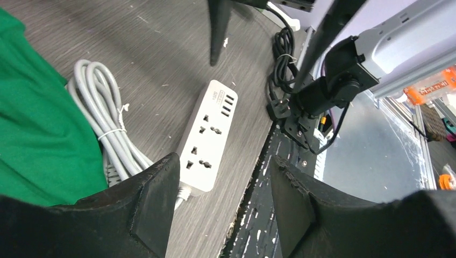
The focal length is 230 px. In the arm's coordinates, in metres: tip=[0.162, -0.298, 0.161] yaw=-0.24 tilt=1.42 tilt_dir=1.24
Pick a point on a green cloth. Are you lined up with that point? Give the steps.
Green cloth: pixel (51, 161)
Spot straight below the gripper: (159, 202)
Error right in the picture: about -0.105 m
Error up in the picture: about 0.016 m
Picture right, in the arm's axes = (cos(yaw), sin(yaw)) = (cos(-0.24), sin(-0.24)) = (0.971, -0.238)
Picture up, in the arm's axes = (-sin(yaw), cos(yaw)) = (0.238, 0.971)
Move = error right * picture right + error up * picture up = -0.105 * (0.971, -0.238) + 0.016 * (0.238, 0.971) = (-0.098, 0.041) m
New position = tip + move = (0.162, -0.298) + (-0.098, 0.041) = (0.064, -0.257) m
Distance to move = sqrt((-0.098)^2 + 0.041^2) = 0.106 m
Lined up (within 0.02 m)? 0.106 >= 0.02, so no
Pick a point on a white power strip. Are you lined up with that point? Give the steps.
White power strip: pixel (201, 146)
Spot straight below the gripper: (159, 202)
Error right in the picture: about 0.033 m
Error up in the picture: about 0.064 m
Picture right, in the arm's axes = (cos(yaw), sin(yaw)) = (cos(-0.24), sin(-0.24)) = (0.971, -0.238)
Picture up, in the arm's axes = (-sin(yaw), cos(yaw)) = (0.238, 0.971)
Move = error right * picture right + error up * picture up = 0.033 * (0.971, -0.238) + 0.064 * (0.238, 0.971) = (0.047, 0.054) m
New position = tip + move = (0.162, -0.298) + (0.047, 0.054) = (0.209, -0.244) m
Distance to move = sqrt(0.047^2 + 0.054^2) = 0.072 m
Lined up (within 0.02 m)? 0.072 >= 0.02, so no
